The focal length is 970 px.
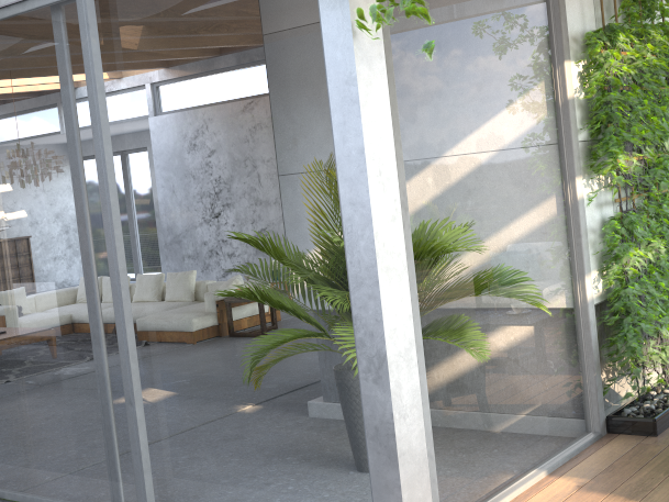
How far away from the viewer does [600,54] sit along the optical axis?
535 centimetres

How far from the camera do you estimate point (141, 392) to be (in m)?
4.97

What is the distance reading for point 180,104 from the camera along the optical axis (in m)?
4.60

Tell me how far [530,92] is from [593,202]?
894 mm

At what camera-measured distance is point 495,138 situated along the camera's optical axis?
4773 mm

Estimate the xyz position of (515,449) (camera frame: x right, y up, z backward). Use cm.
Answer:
(90, -98, -480)

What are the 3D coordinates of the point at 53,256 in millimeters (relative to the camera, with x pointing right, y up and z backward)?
(-1479, -27, -5225)

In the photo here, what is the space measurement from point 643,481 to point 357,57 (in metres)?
2.50

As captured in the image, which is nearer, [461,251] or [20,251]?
[461,251]

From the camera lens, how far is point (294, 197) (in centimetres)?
423

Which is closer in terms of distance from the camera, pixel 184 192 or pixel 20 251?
pixel 184 192

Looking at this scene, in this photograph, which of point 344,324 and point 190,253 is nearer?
point 344,324

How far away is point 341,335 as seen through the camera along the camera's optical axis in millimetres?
4168

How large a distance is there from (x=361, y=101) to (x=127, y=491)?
248cm

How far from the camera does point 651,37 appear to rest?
585 cm

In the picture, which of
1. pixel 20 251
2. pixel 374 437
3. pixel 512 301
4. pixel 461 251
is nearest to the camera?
pixel 374 437

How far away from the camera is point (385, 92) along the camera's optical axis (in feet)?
13.0

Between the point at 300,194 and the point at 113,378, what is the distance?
155cm

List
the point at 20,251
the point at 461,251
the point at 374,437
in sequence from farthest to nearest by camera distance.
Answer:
the point at 20,251
the point at 461,251
the point at 374,437

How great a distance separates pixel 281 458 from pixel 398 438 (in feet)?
2.47

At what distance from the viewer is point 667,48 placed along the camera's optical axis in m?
6.23

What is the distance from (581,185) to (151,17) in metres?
2.51

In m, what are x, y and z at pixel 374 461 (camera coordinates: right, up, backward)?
(0.16, -0.86, -4.02)
